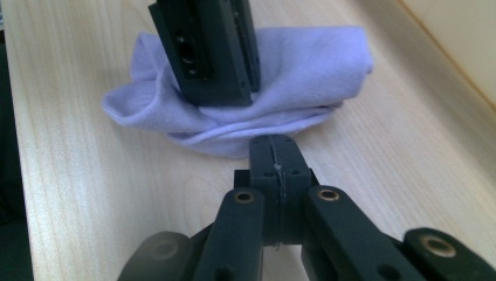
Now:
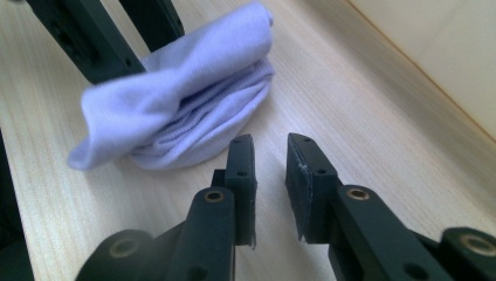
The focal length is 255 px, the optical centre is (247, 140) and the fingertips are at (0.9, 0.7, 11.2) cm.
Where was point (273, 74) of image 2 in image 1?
[338, 106]
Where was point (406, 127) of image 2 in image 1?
[476, 177]
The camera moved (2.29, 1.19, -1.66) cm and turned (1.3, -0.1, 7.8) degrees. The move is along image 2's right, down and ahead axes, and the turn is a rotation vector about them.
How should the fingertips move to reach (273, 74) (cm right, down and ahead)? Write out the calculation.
Match in image 1: (338, 106)
Lens distortion: small
With the camera's turn undone = (338, 106) rotated by (-1.3, 0.1, -7.8) degrees = (333, 100)
Shift in x = 333 - 273 = 60 px
Pixels from centre = 333 - 247 = 86 px
Depth = (focal length * move right - pixels from centre * move ahead) / shift = (255 * 2.29 - 86 * (-1.66)) / 60 = (583.95 - (-142.76)) / 60 = 726.71 / 60 = 12.1 cm
Right of the camera = (x - centre x) * depth / focal length = (273 - 247) * 12.1 / 255 = 1.2 cm
Down from the camera = (y - centre y) * depth / focal length = (74 - 140) * 12.1 / 255 = -3.1 cm
Offset = (right, down, depth) - fingertips = (1.2, -3.1, 12.1) - (0.9, 0.7, 11.2) = (0.3, -3.8, 0.9) cm
Between the fingers? no
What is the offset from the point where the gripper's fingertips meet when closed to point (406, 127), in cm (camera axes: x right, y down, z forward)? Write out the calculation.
Match in image 1: (476, 177)
Lens distortion: small
With the camera's turn undone = (476, 177) rotated by (-1.3, 0.1, -7.8) degrees = (481, 151)
Shift in x = 481 - 406 = 75 px
Pixels from centre = 481 - 247 = 234 px
Depth = (focal length * move right - pixels from centre * move ahead) / shift = (255 * 2.29 - 234 * (-1.66)) / 75 = (583.95 - (-388.44)) / 75 = 972.39 / 75 = 13.0 cm
Right of the camera = (x - centre x) * depth / focal length = (406 - 247) * 13.0 / 255 = 8.1 cm
Down from the camera = (y - centre y) * depth / focal length = (127 - 140) * 13.0 / 255 = -0.7 cm
Offset = (right, down, depth) - fingertips = (8.1, -0.7, 13.0) - (0.9, 0.7, 11.2) = (7.2, -1.4, 1.8) cm
Between the fingers? no
